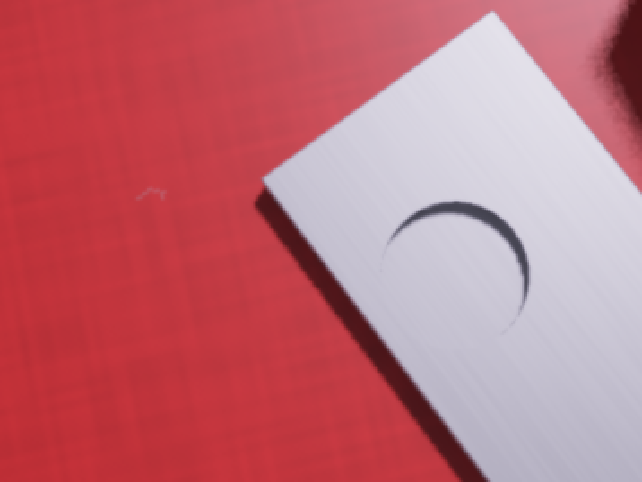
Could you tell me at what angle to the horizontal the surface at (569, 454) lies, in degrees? 0°
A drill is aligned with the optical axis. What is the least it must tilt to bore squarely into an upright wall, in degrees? 81°
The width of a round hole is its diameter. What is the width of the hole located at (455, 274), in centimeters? 3.5 centimeters
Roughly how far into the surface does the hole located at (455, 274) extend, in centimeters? 0.5 centimeters
